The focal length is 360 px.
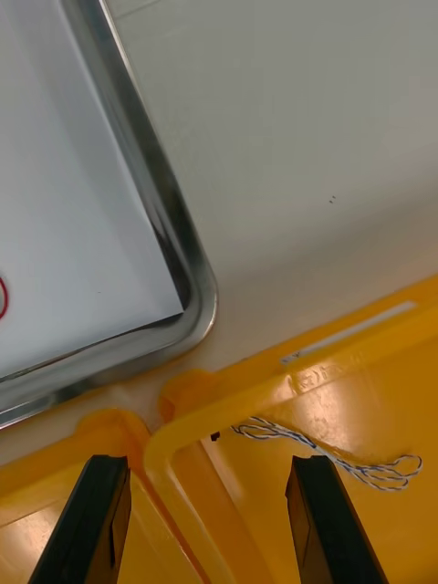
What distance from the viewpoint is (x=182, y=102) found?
21.1cm

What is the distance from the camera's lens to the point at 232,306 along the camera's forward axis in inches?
9.70

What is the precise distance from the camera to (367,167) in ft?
0.763

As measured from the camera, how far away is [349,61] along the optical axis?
215 millimetres

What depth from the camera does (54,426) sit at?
254 millimetres

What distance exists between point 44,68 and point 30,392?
7.37 inches

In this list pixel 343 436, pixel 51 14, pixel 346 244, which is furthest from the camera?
pixel 343 436

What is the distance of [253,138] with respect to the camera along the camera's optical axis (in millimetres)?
220

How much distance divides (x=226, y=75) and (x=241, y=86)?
0.034 feet

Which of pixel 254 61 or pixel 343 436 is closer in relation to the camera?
pixel 254 61

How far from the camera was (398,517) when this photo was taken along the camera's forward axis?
308mm

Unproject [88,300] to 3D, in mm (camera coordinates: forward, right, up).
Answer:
(231, -79, -6)

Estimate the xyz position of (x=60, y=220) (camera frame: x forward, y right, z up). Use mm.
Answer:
(217, -91, 43)

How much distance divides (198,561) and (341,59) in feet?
1.032

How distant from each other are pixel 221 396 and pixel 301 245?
4.44 inches

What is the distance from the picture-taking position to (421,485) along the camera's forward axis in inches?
11.88

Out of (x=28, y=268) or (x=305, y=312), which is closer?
(x=28, y=268)

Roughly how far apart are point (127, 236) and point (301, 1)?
170mm

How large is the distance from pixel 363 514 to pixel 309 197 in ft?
0.881

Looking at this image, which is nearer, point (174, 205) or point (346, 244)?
point (174, 205)

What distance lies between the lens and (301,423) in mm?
274

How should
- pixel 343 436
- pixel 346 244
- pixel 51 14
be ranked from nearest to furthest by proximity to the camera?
pixel 51 14 → pixel 346 244 → pixel 343 436

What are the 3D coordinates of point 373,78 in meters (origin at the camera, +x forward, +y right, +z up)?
(0.219, 0.100, 0.131)
